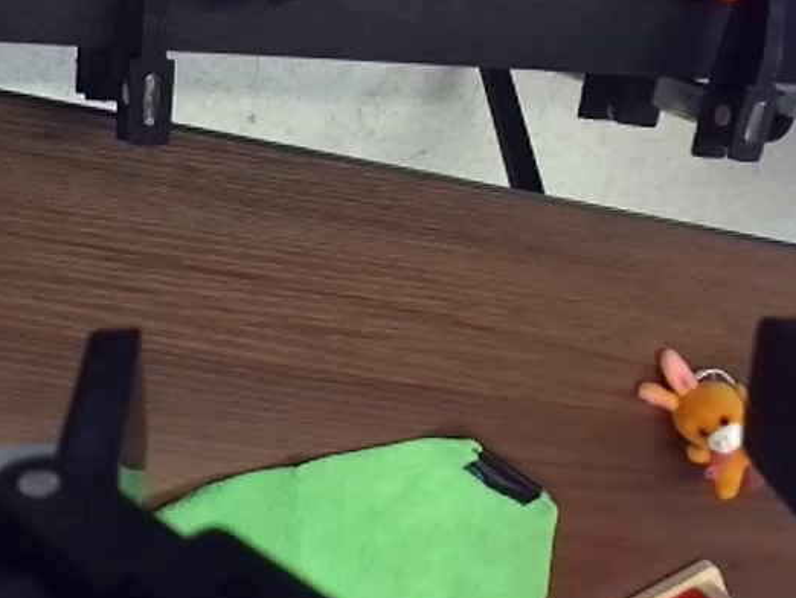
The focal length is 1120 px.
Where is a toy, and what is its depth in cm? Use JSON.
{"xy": [700, 397], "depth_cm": 62.6}
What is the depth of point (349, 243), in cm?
56.9
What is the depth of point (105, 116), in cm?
51.9
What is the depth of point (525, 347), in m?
0.615
